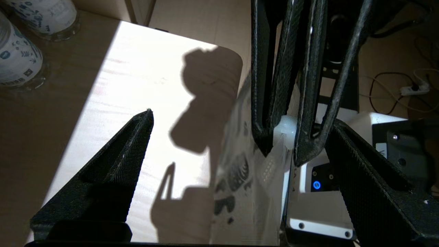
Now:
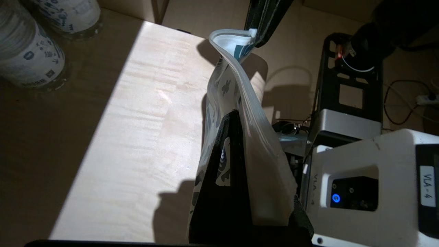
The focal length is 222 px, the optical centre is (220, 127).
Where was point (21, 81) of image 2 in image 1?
[0, 80]
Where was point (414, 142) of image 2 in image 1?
[371, 122]
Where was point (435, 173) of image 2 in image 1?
[387, 148]
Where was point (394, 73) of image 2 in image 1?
[378, 66]
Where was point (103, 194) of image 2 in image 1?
hidden
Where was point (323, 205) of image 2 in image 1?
[303, 191]
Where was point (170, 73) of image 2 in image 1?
[147, 70]
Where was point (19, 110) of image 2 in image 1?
[0, 109]
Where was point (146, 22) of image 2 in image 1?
[122, 22]
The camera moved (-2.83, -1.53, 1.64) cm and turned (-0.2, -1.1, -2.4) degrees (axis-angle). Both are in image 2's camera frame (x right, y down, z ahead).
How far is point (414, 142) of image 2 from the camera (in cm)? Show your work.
Match in image 1: (371, 122)
Lens distortion: small
Without the rotation = (371, 122) rotated by (0.2, 1.1, 2.4) degrees = (377, 128)
Disparity in x = 377 − 414 = -37 px
Pixels from centre = 377 − 220 = 157 px
Depth = (focal length × move right − pixels from centre × move ahead) ÷ disparity = (222 × (-2.83) − 157 × 1.64) ÷ (-37) = (-628.26 − 257.48) ÷ (-37) = -885.74 ÷ (-37) = 23.9 cm
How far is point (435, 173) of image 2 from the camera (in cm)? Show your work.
Match in image 1: (387, 148)
Lens distortion: small
Without the rotation = (387, 148) rotated by (0.2, 1.1, 2.4) degrees = (393, 155)
Disparity in x = 393 − 435 = -42 px
Pixels from centre = 393 − 220 = 173 px
Depth = (focal length × move right − pixels from centre × move ahead) ÷ disparity = (222 × (-2.83) − 173 × 1.64) ÷ (-42) = (-628.26 − 283.72) ÷ (-42) = -911.98 ÷ (-42) = 21.7 cm
